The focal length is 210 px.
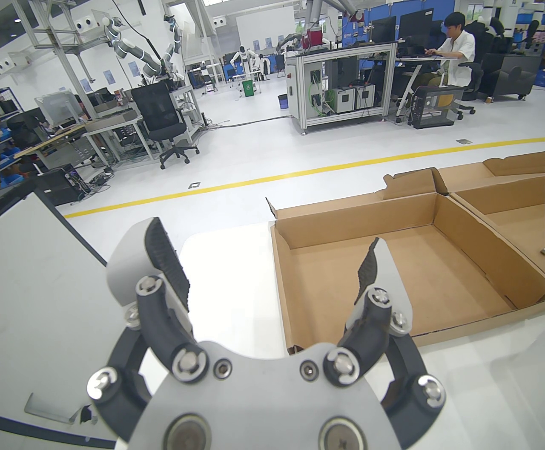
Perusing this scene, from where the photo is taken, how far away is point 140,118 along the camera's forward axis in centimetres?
280.8

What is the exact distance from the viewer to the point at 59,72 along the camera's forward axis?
329.6 cm

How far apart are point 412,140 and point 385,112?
937mm

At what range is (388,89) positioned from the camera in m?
2.752

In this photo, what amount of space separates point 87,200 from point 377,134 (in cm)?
387.6

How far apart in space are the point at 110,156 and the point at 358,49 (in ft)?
13.915

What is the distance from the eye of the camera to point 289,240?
0.399 metres

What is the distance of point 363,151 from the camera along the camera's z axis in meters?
2.236

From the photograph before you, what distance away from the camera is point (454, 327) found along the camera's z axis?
0.722 ft

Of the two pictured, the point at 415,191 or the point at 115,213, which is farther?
the point at 115,213

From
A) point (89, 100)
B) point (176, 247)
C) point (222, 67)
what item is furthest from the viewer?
point (222, 67)

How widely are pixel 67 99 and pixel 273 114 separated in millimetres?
3477

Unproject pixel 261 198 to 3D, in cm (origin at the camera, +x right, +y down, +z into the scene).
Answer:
(-3.4, -26.8, 188.1)

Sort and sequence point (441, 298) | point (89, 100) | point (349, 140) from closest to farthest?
point (441, 298)
point (349, 140)
point (89, 100)

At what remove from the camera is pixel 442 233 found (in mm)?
366

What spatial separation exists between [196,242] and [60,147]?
383.1cm

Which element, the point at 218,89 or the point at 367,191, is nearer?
the point at 367,191

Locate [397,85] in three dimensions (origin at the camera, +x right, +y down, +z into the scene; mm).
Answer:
(1979, -2127, 2884)

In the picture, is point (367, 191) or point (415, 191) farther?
point (367, 191)

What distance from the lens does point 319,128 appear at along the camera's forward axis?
3.003m

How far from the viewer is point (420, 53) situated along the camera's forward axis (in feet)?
8.088

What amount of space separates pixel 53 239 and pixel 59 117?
4.006 meters

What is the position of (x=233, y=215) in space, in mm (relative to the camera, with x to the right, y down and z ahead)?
(-270, -104, 1759)
